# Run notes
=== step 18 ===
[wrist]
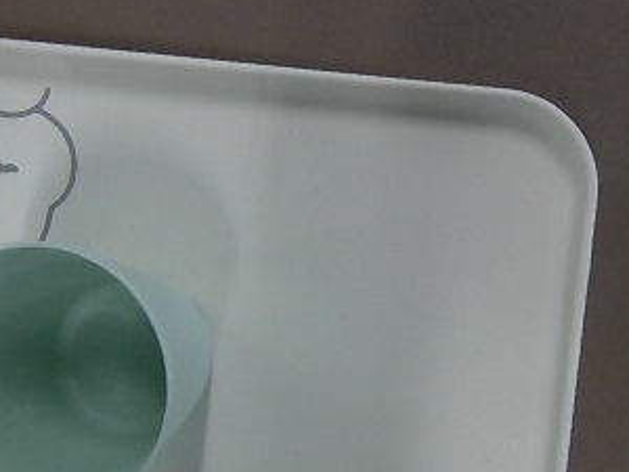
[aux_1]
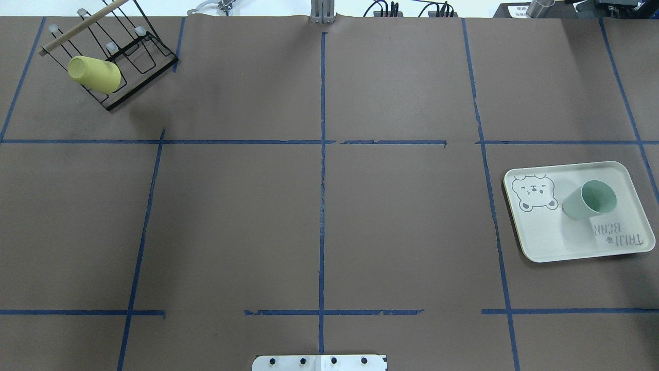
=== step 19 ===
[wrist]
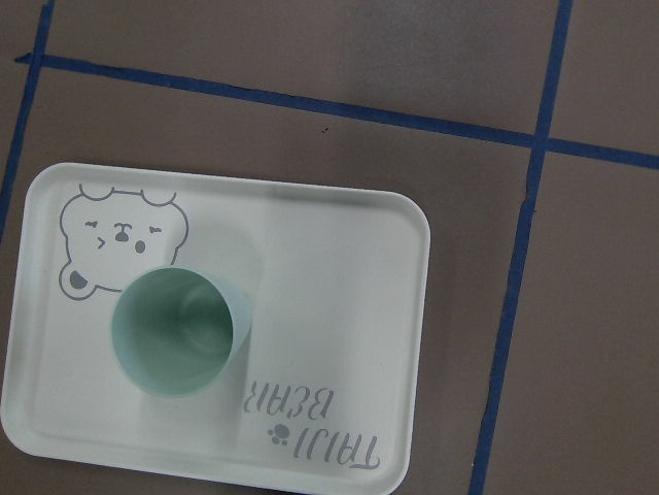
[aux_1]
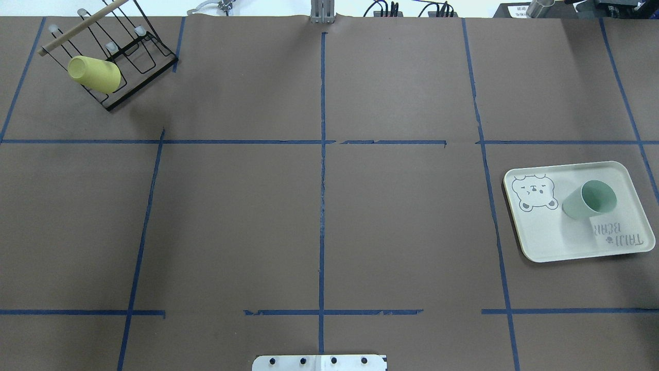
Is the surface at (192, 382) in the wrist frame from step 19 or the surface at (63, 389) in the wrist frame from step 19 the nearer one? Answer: the surface at (192, 382) in the wrist frame from step 19
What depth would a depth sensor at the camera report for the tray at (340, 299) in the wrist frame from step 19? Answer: approx. 354 mm
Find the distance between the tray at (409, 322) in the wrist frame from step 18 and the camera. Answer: approx. 333 mm
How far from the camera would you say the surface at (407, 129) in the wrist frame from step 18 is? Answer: approx. 335 mm
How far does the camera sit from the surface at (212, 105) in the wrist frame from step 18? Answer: approx. 345 mm
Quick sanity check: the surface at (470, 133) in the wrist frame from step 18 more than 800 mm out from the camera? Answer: no
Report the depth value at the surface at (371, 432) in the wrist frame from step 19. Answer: approx. 347 mm
